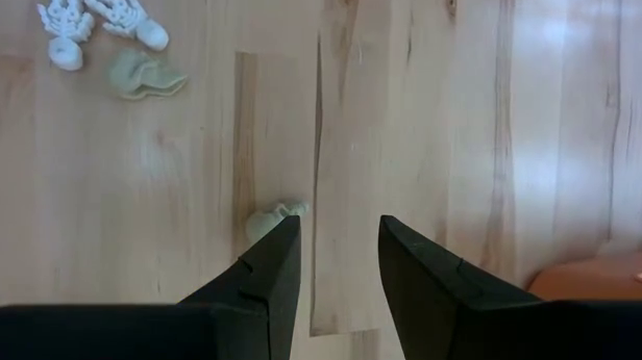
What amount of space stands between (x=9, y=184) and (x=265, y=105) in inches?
4.74

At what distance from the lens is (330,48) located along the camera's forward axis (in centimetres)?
18.6

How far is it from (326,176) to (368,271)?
6.1 cm

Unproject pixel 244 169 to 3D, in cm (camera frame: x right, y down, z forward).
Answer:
(-4.0, -0.6, 17.6)

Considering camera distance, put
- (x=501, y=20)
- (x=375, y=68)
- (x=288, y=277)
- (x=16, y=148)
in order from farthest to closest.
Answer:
1. (x=501, y=20)
2. (x=375, y=68)
3. (x=16, y=148)
4. (x=288, y=277)

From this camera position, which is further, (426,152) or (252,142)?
(426,152)

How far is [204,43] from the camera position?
16.7 cm

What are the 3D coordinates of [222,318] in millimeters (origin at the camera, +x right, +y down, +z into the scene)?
(-10, 15, 36)

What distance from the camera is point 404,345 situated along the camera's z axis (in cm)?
8.7

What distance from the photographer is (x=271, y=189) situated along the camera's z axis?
181 millimetres

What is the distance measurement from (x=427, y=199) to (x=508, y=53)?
0.110 meters

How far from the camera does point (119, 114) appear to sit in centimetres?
15.7

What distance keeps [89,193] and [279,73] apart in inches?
4.30

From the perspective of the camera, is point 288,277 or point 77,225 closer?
point 288,277

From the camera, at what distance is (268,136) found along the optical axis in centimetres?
17.8

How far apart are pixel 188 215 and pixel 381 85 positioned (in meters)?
0.127

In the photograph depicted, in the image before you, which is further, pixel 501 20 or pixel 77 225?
pixel 501 20

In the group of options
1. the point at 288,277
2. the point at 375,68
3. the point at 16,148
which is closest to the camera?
the point at 288,277

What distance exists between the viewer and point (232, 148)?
0.569 ft

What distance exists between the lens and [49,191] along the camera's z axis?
0.495 ft

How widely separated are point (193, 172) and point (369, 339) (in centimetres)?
14.0

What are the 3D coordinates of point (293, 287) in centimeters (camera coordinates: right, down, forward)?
(-0.7, 2.7, 8.6)

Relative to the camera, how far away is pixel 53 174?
0.151 metres
